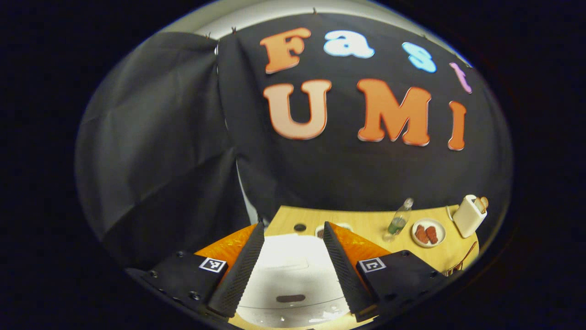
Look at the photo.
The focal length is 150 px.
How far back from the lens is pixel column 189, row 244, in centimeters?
It's roughly 53 cm from the lens.
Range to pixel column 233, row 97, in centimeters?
73 cm.
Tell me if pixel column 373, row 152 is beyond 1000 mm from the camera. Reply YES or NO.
NO
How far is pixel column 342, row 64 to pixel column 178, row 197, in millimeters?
Somewhere around 990 mm.
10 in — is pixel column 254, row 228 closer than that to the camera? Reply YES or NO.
YES
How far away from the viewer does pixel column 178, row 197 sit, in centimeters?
Roughly 51 cm from the viewpoint.
